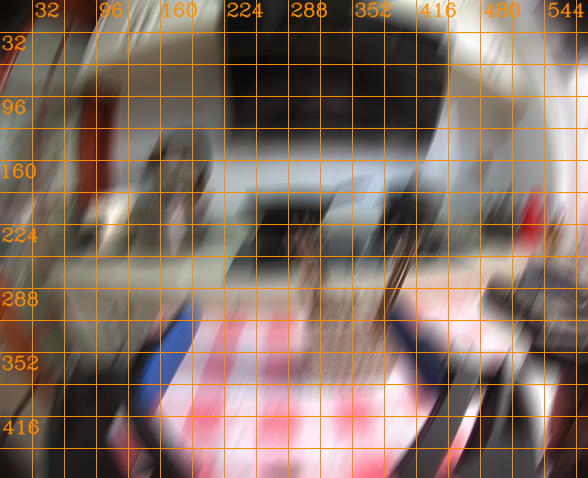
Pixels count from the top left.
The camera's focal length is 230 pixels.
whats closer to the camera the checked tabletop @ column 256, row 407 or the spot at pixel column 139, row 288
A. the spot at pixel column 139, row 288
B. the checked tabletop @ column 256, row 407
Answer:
B
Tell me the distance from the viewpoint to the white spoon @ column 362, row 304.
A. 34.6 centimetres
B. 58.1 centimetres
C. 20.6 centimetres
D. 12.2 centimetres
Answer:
A
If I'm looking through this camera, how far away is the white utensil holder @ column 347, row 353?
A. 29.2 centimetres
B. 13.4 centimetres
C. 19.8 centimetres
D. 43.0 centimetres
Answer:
A
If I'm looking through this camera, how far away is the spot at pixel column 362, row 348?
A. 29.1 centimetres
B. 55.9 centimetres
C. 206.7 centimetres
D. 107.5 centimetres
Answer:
A
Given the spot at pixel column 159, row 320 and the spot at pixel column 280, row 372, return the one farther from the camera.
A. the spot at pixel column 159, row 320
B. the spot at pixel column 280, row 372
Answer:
A
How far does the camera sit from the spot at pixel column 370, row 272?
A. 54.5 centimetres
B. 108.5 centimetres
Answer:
A
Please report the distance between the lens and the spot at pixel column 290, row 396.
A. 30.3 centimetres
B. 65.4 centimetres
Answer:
A
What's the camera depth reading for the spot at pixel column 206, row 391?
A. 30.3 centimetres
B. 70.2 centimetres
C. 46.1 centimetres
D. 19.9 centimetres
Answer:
A
